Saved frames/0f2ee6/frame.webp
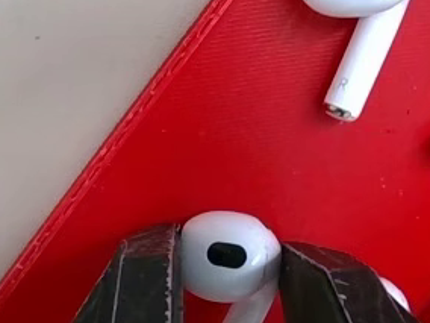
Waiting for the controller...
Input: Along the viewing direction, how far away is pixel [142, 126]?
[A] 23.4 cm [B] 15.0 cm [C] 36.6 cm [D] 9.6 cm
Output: D
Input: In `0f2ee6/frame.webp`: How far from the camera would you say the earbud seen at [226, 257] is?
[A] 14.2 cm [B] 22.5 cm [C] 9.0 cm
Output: C
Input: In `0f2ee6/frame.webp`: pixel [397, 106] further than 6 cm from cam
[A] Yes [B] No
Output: A
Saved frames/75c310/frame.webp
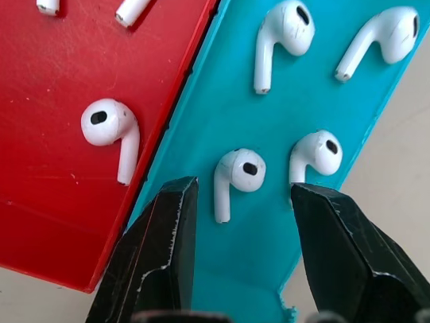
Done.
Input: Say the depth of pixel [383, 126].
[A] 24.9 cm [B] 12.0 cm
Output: B
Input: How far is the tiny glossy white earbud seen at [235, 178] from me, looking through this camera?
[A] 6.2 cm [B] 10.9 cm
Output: B
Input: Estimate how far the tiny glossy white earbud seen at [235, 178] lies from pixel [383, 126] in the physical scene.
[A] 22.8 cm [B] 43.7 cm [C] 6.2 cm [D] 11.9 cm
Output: C
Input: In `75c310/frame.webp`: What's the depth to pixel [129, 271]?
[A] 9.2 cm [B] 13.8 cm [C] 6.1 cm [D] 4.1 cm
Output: C
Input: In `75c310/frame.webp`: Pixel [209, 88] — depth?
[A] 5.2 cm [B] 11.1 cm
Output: B
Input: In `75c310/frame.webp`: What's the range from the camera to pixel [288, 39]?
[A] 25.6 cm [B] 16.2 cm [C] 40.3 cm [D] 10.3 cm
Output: D
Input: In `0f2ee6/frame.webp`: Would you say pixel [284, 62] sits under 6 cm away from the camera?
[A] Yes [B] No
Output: B
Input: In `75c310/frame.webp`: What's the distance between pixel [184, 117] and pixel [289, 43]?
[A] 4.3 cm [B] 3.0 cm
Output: A
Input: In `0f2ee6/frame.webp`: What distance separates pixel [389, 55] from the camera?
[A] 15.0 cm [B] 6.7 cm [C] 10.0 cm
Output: C
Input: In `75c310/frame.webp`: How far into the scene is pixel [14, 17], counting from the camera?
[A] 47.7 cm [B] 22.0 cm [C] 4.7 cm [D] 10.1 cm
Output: D
